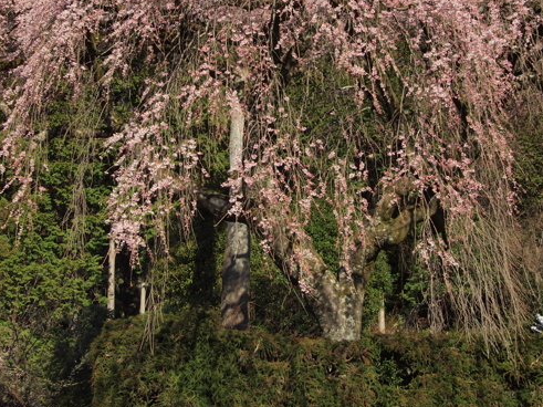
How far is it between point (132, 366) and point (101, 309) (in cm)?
1070

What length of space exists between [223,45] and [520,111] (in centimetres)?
361

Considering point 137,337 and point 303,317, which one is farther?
point 303,317

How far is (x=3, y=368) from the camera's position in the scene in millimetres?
16170

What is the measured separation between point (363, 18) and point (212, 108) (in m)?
1.65

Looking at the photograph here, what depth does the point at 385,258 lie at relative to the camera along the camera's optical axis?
19270 mm

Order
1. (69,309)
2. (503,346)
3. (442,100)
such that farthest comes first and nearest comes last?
(69,309)
(503,346)
(442,100)

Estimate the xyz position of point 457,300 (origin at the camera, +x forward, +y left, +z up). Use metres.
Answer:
(8.17, -1.89, -0.98)

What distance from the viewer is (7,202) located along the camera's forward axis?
16.8 metres

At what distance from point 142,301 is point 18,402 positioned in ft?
15.7

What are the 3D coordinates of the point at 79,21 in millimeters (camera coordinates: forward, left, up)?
(7802, 1916, 1812)

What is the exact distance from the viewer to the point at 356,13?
7.46 m

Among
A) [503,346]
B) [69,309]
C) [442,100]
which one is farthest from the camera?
[69,309]

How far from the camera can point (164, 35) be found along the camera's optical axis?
824 cm

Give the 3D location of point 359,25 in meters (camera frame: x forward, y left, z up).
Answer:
(7.23, -0.82, 1.64)

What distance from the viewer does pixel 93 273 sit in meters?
18.9

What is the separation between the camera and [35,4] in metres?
8.00

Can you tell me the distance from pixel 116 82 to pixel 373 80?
2.71 metres

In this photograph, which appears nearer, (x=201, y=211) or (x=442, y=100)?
(x=442, y=100)

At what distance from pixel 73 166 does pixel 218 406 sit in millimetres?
3482

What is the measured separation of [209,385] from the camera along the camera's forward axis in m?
10.0

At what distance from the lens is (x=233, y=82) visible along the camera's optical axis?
7.74m

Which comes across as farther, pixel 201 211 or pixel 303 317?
pixel 303 317
